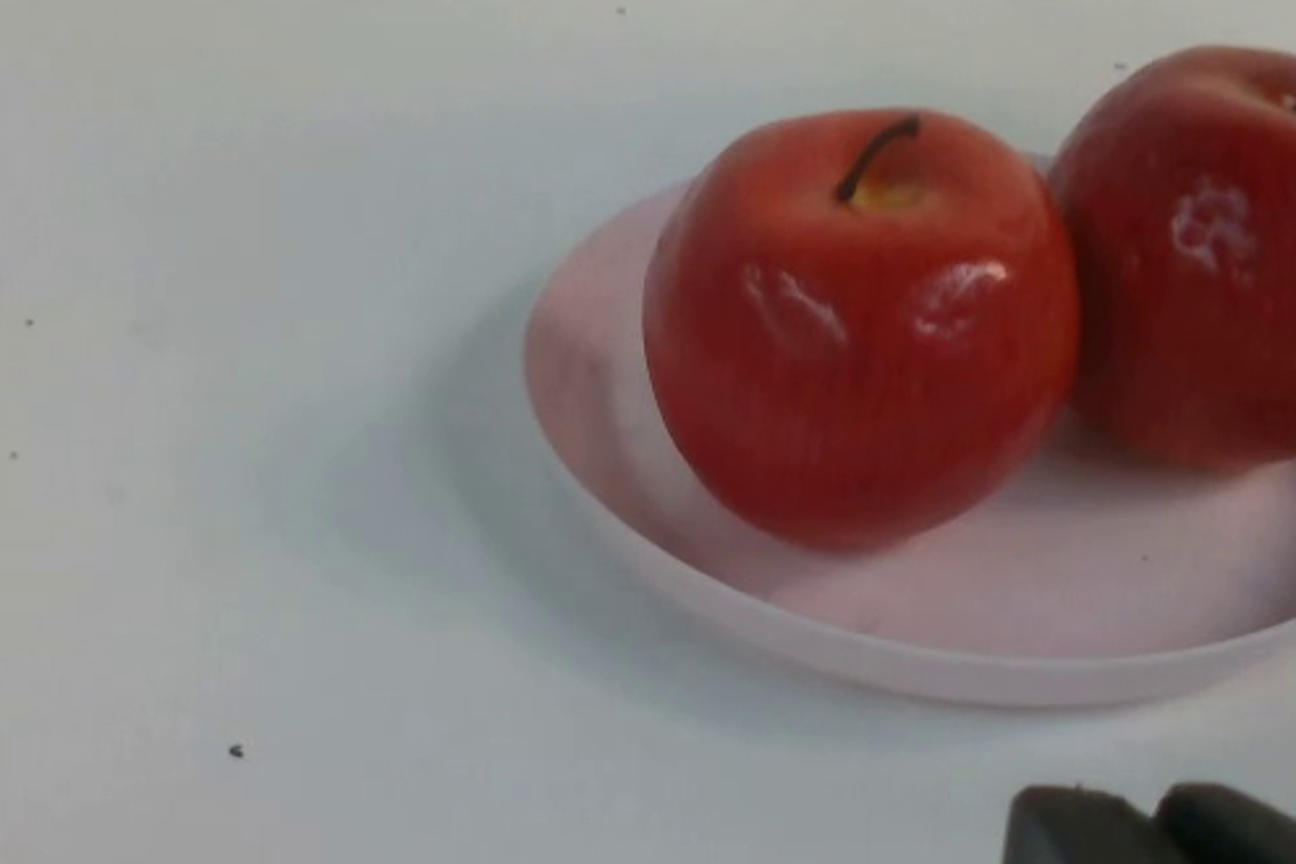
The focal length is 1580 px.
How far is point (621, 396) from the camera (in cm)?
35.5
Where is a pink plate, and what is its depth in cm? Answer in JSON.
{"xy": [1103, 577], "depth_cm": 30.6}
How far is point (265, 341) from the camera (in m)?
0.379
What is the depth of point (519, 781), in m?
0.276
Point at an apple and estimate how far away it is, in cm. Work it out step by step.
Location: (860, 294)
Endpoints: (834, 114), (888, 543)
Span in the image = √((888 − 834)² + (543 − 114)²) = 432 px
True span ≈ 7.9 cm
Depth = focal length × true span / span in the image = 1580 × 7.9 / 432 = 28.9 cm
